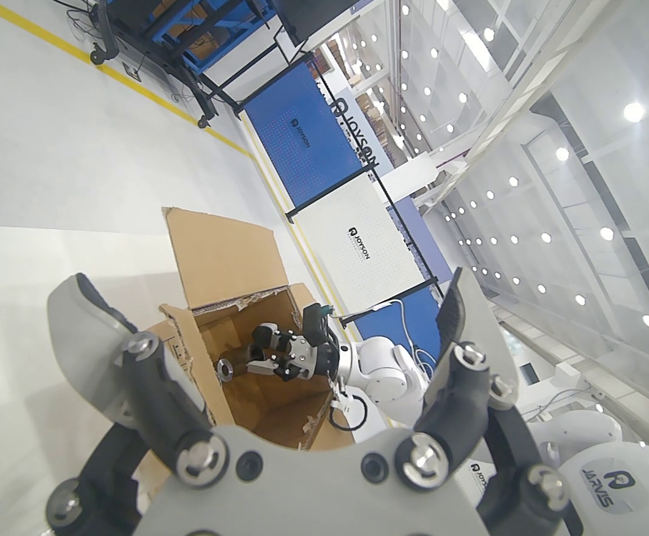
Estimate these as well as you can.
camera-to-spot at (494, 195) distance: 657 cm
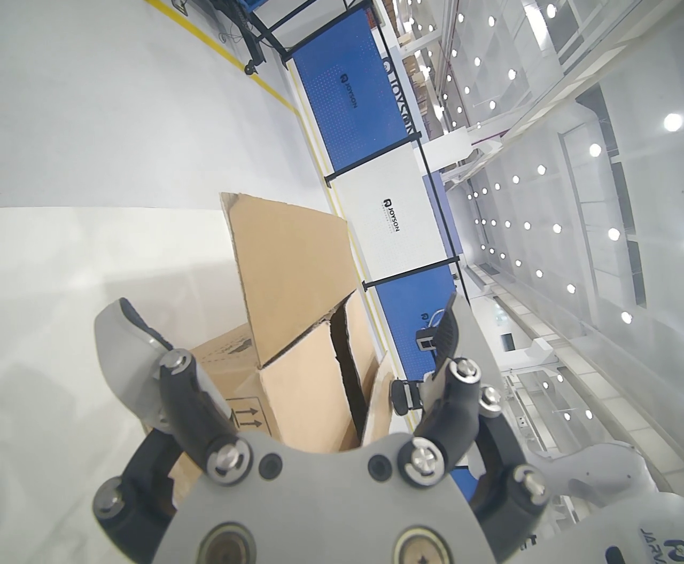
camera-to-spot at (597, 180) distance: 401 cm
